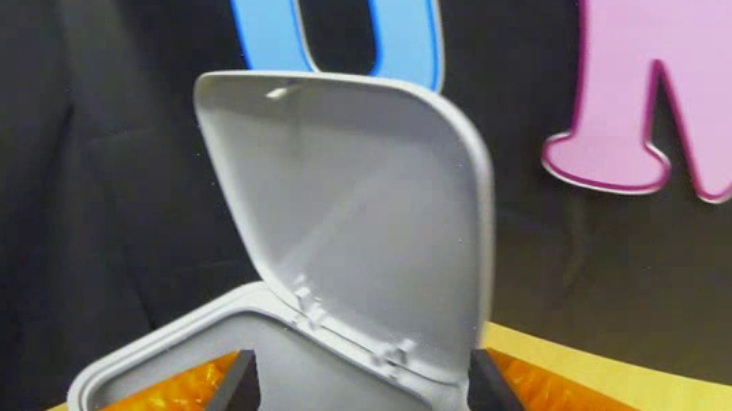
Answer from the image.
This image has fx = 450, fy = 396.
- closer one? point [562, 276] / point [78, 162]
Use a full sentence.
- From the camera's viewpoint, the closer of point [562, 276] and point [78, 162] is point [562, 276].
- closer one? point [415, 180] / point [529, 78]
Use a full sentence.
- From the camera's viewpoint, the closer of point [415, 180] and point [529, 78] is point [415, 180].
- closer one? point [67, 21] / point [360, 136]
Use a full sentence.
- From the camera's viewpoint, the closer of point [67, 21] and point [360, 136] is point [360, 136].
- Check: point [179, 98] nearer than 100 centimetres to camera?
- yep
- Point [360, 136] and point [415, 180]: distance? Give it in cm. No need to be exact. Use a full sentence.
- The estimated distance from point [415, 180] to point [360, 136] is 3 centimetres.
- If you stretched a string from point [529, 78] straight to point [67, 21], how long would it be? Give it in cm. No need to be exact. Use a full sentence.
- Point [529, 78] and point [67, 21] sit about 70 centimetres from each other.
